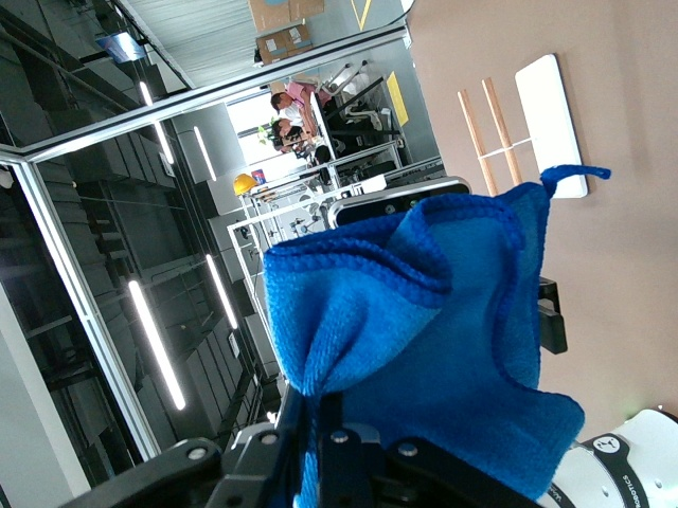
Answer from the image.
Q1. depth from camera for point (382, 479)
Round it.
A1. 0.11 m

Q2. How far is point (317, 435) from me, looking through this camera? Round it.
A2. 0.13 m

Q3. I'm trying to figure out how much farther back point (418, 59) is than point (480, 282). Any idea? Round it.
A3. 1.03 m

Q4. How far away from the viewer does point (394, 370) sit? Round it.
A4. 0.15 m

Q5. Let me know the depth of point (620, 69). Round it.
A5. 0.55 m

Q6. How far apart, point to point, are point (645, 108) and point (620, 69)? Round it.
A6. 0.07 m

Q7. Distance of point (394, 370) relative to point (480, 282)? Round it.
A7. 0.05 m

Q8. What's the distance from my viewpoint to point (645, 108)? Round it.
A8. 0.53 m

